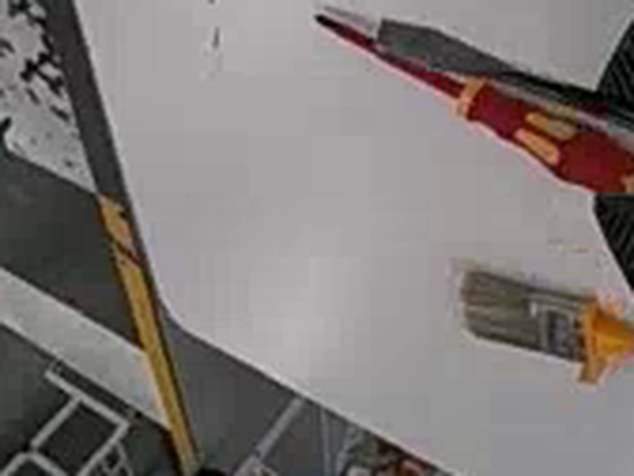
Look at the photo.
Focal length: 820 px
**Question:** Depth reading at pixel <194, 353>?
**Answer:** 9.3 ft

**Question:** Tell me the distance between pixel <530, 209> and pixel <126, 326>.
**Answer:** 8.8 ft

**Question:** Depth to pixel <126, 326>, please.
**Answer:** 9.9 ft

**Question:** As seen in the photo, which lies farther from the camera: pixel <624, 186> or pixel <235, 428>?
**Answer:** pixel <235, 428>

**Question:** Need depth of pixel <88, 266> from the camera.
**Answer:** 9.4 ft

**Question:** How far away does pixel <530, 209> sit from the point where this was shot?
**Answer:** 1.6 ft

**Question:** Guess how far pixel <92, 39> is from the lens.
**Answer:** 2.0 ft

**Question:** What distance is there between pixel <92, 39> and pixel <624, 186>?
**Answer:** 1.4 ft

